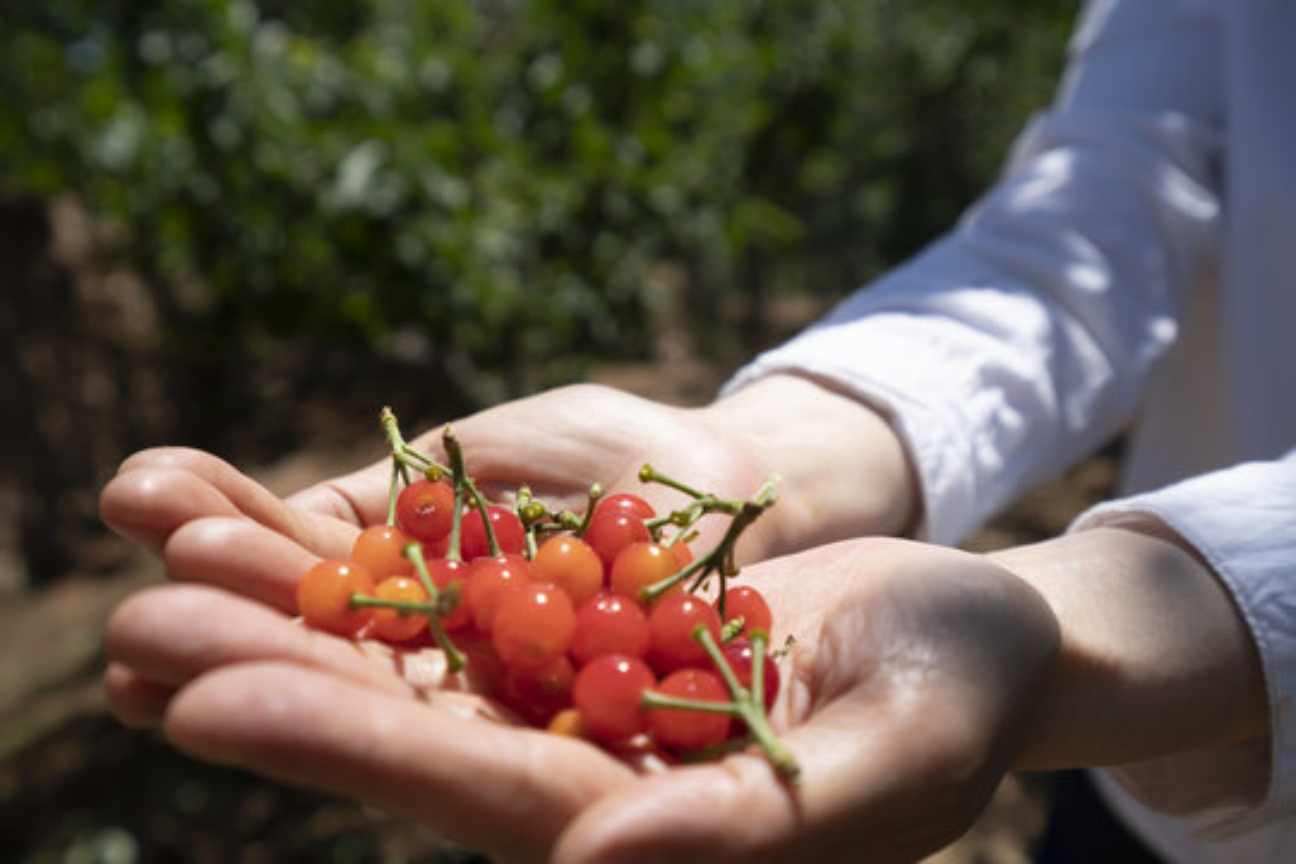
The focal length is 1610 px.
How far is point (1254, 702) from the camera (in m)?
0.302
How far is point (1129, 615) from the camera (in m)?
0.299
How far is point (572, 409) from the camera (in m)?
0.356
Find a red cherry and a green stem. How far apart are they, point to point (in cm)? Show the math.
Red cherry: pixel (534, 625), depth ≈ 27.8 cm
Green stem: pixel (752, 704), depth ≈ 26.7 cm
Offset across the image ≈ 3.9 cm
Depth offset = 27.8 − 26.7 = 1.1 cm
Distance = √(offset across the image² + depth offset²) = √(3.9² + 1.1²) = 4.1 cm
